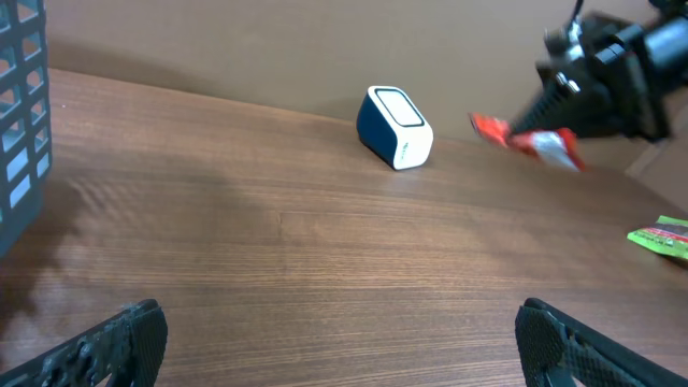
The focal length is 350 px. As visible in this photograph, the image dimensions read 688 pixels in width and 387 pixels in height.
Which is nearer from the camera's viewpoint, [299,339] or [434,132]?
[299,339]

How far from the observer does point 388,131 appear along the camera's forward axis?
20.51 inches

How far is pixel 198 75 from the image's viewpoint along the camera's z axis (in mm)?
544

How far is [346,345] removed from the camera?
0.274 m

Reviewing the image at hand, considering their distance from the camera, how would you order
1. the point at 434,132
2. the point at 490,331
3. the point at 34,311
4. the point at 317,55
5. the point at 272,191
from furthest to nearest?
the point at 434,132 > the point at 317,55 > the point at 272,191 > the point at 490,331 > the point at 34,311

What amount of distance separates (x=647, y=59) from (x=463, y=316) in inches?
9.81

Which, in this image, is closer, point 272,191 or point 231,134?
point 272,191

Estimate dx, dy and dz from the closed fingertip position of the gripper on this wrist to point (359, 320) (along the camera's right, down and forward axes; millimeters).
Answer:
(15, 73, 201)

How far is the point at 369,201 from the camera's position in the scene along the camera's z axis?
45.0 cm

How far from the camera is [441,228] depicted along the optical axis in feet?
1.478

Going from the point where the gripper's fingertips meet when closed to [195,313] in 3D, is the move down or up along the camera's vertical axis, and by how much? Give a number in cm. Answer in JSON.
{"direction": "down", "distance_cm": 5.5}

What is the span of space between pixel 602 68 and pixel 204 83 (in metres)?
0.516

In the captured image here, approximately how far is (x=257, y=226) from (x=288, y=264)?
57 mm

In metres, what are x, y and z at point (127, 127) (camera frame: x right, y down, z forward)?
(-0.266, -0.083, 0.426)

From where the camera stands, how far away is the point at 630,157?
0.906 metres

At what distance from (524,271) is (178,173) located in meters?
0.423

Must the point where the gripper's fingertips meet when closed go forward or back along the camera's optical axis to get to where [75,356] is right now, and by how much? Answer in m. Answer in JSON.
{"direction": "back", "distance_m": 0.030}

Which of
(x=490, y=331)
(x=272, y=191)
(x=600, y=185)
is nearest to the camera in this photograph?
(x=490, y=331)

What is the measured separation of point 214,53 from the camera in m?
0.530

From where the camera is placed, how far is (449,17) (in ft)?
1.897

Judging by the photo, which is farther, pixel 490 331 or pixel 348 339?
pixel 490 331

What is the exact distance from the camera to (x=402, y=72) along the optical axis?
0.620 meters

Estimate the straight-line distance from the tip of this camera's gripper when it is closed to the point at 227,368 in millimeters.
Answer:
179

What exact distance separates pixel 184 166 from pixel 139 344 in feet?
1.144

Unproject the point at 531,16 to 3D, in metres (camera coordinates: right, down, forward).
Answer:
(0.331, -0.314, 0.608)

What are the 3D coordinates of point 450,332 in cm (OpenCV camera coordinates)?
(9.7, 12.5, 31.4)

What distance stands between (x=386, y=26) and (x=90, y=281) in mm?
525
